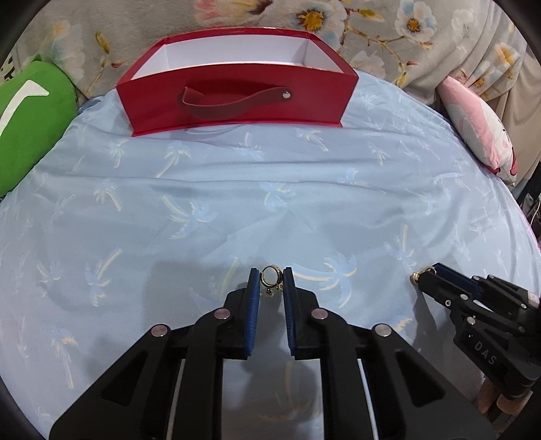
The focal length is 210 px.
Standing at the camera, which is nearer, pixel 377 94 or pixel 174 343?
pixel 174 343

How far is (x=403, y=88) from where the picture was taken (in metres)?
0.443

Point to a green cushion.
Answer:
(30,118)

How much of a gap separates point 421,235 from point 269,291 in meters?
0.165

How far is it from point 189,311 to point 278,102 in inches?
10.03

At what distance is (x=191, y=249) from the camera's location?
0.147 meters

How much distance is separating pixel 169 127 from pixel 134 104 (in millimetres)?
66

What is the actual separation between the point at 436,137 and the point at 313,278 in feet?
1.611

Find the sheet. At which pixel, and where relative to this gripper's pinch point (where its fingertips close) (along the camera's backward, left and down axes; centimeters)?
(270, 189), offset (-5.6, 0.0, -6.2)

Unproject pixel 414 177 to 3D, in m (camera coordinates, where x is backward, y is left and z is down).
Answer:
(-0.236, -0.200, -0.059)

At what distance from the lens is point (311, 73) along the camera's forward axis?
20.8 centimetres

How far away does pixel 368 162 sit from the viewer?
0.771ft

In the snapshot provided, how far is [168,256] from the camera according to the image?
5.56 inches

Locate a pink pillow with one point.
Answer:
(479, 135)

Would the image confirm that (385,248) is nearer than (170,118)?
Yes

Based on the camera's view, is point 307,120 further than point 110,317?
Yes

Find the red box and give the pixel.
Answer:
(236, 98)

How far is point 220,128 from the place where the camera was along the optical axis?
0.822 ft

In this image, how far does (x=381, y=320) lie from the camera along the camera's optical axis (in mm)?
125

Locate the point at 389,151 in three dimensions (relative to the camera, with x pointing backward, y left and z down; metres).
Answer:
(-0.266, -0.180, -0.102)

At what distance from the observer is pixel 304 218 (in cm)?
17.2
